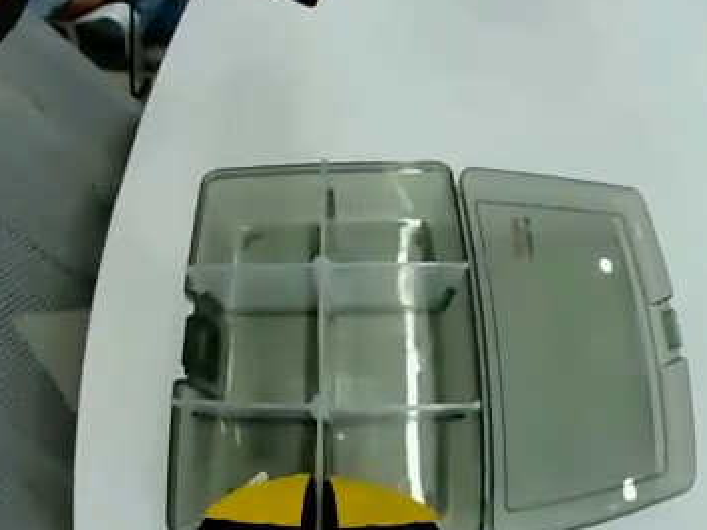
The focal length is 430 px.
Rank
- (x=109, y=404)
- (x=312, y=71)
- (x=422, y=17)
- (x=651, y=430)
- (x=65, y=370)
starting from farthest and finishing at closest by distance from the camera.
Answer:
(x=422, y=17) > (x=312, y=71) > (x=65, y=370) > (x=109, y=404) > (x=651, y=430)

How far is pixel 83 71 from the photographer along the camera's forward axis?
0.754ft

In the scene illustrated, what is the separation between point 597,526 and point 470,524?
0.304 feet

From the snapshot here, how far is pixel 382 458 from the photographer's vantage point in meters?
0.174

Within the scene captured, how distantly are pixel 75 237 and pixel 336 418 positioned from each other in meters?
0.205

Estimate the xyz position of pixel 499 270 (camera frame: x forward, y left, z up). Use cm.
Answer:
(18.3, -6.5, -0.2)

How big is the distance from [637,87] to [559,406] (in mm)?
296

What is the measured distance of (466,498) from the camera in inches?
5.62

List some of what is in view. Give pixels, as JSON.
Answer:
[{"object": "tray stand clear dividers", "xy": [258, 270]}]

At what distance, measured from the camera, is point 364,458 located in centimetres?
17.4

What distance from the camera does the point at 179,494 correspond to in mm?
129

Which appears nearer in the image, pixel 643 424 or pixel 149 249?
pixel 643 424

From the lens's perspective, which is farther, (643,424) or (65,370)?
(65,370)

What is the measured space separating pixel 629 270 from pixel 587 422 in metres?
0.083

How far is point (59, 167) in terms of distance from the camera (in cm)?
22.5

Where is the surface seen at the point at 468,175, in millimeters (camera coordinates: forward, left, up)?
(191, -54, 42)

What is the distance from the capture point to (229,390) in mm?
188

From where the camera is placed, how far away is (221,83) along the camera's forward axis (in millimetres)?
281
